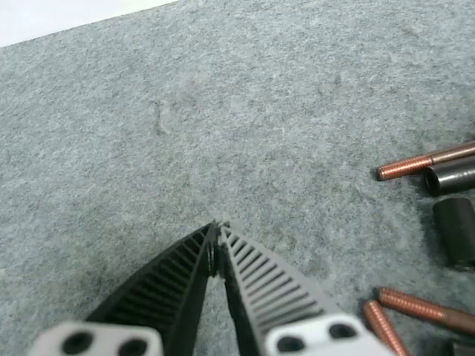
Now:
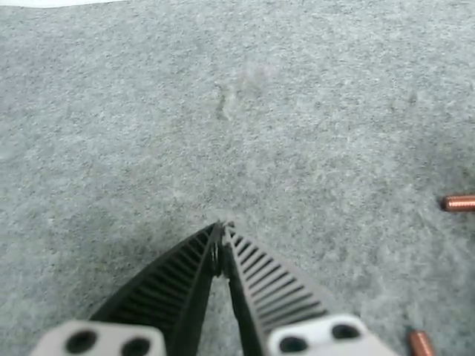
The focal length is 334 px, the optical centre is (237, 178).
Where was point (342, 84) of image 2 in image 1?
[271, 79]
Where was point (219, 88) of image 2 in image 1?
[155, 104]
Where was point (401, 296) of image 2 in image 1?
[350, 271]
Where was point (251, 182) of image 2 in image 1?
[196, 190]
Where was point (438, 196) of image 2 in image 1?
[372, 168]
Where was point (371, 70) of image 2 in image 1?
[296, 59]
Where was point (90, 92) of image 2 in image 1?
[28, 132]
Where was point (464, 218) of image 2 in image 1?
[399, 184]
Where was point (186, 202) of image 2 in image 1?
[137, 223]
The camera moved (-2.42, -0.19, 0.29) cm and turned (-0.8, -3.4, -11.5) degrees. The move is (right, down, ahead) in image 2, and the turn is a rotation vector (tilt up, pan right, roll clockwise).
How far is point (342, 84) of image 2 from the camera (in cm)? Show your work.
In image 1: (271, 79)
Lens distortion: small
Corrected for the turn = (271, 79) rotated by (0.8, 3.4, 11.5) degrees = (311, 84)
Shift in x = 311 - 342 = -31 px
Pixels from centre = 311 - 237 = 74 px
Depth = (focal length × move right - pixels from centre × move ahead) / shift = (334 × (-2.42) - 74 × 0.29) / (-31) = (-808.28 - 21.46) / (-31) = -829.74 / (-31) = 26.8 cm
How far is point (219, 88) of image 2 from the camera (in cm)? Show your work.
In image 1: (155, 104)
Lens distortion: small
Corrected for the turn = (155, 104) rotated by (0.8, 3.4, 11.5) degrees = (192, 87)
Shift in x = 192 - 219 = -27 px
Pixels from centre = 192 - 237 = -45 px
Depth = (focal length × move right - pixels from centre × move ahead) / shift = (334 × (-2.42) - (-45) × 0.29) / (-27) = (-808.28 - (-13.05)) / (-27) = -795.23 / (-27) = 29.5 cm
